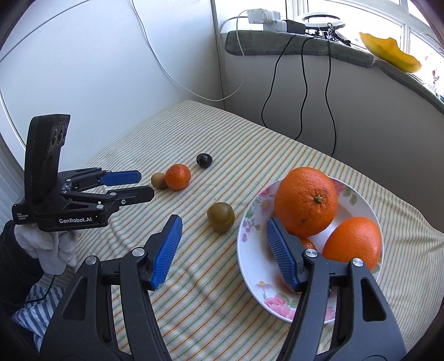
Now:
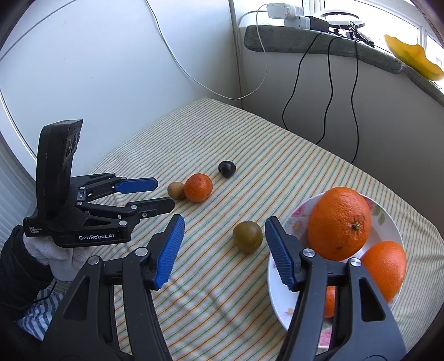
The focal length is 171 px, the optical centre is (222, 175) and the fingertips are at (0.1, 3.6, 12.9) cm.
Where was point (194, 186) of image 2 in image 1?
[173, 173]
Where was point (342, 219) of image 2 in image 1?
[303, 192]
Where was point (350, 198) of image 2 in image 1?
[310, 175]
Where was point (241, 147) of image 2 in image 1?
[218, 142]
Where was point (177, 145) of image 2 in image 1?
[161, 143]
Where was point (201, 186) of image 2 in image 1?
[179, 174]
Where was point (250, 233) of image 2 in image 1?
[222, 212]
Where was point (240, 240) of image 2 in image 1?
[213, 220]
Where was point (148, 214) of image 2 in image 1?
[128, 201]
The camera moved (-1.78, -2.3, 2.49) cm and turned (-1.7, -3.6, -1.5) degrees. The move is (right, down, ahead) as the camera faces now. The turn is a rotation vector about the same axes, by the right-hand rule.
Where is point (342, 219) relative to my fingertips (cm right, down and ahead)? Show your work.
Same point in image 1: (303, 192)
Lens distortion: too large to triangulate
Depth ≈ 11.2 cm
Right of the camera ≈ 9.9 cm
Down from the camera ≈ 3.7 cm
From the fingertips = (right, down, depth) - fingertips = (9.9, 3.7, 11.2) - (0.1, 3.6, 12.9) = (9.8, 0.1, -1.7) cm
Would the fingertips close on that exact spot? no
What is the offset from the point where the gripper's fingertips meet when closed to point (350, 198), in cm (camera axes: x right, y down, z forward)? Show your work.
Same point in image 1: (310, 175)
Lens distortion: too large to triangulate
Depth ≈ 11.9 cm
Right of the camera ≈ 11.2 cm
Down from the camera ≈ 2.1 cm
From the fingertips = (right, down, depth) - fingertips = (11.2, 2.1, 11.9) - (0.1, 3.6, 12.9) = (11.1, -1.5, -1.0) cm
Would the fingertips close on that exact spot? no
